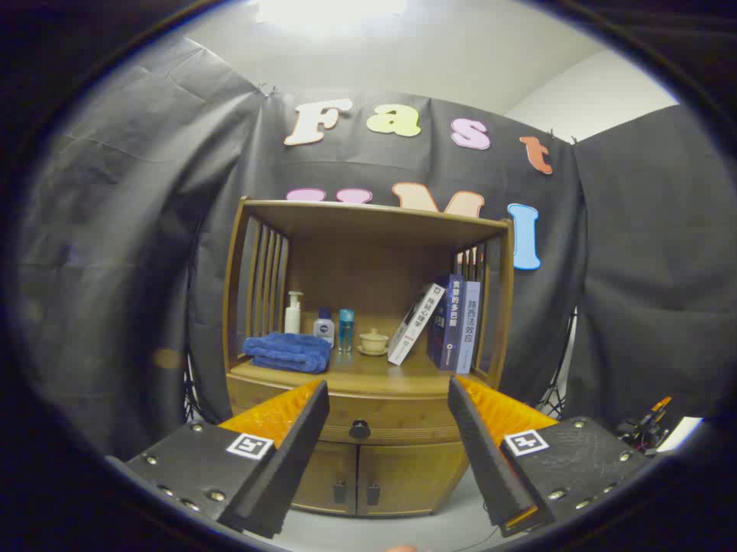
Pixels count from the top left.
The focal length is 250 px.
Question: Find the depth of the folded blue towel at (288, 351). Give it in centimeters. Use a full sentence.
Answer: The camera is separated from the folded blue towel at (288, 351) by 48.0 cm.

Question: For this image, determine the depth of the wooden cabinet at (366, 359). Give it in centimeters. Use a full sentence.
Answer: In camera coordinates, the wooden cabinet at (366, 359) has a depth of 62.3 cm.

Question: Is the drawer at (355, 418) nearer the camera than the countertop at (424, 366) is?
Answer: Yes

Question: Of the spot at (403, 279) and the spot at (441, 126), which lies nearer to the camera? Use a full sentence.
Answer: Of the spot at (403, 279) and the spot at (441, 126), the one in front from the camera's view is the spot at (403, 279).

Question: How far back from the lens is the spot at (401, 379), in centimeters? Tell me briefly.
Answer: The depth of the spot at (401, 379) is 48.4 cm.

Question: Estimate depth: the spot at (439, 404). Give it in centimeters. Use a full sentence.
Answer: The spot at (439, 404) has a depth from the camera of 40.1 cm.

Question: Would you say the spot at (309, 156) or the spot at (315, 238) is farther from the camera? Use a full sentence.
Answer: Ranking the spot at (309, 156) and the spot at (315, 238) by depth, the farther comes out as the spot at (309, 156).

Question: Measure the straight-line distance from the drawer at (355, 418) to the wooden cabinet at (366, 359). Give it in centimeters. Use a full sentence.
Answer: The distance from the drawer at (355, 418) to the wooden cabinet at (366, 359) is 23.6 cm.

